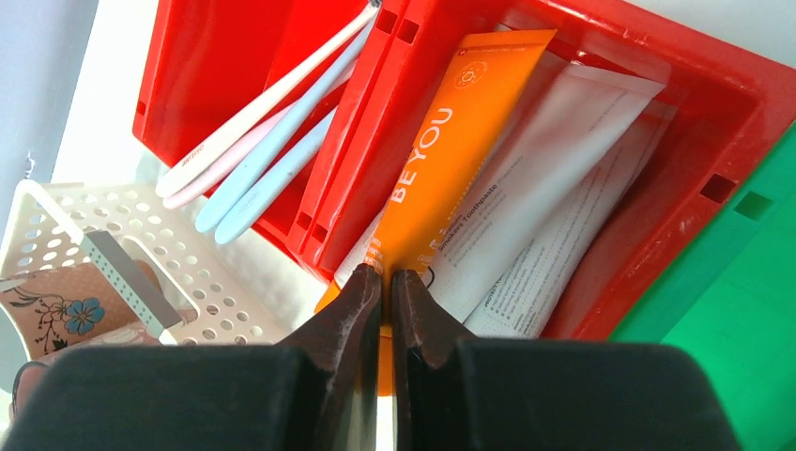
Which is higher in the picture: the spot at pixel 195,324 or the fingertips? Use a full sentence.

In the picture, the fingertips appear higher than the spot at pixel 195,324.

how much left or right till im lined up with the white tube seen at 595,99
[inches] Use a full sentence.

To be in line with the white tube seen at 595,99, the fingertips should slide 3.4 inches to the right.

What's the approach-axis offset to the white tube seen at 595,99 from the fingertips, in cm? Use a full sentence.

To be level with the white tube seen at 595,99, the gripper must still advance 6.4 centimeters.

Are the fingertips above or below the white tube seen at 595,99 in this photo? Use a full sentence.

In the photo, the fingertips are below the white tube seen at 595,99.

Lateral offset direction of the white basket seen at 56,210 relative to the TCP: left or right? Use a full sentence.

In the photo, the white basket seen at 56,210 is found to the left of the gripper.

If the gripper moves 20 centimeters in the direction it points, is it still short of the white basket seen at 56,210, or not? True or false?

False

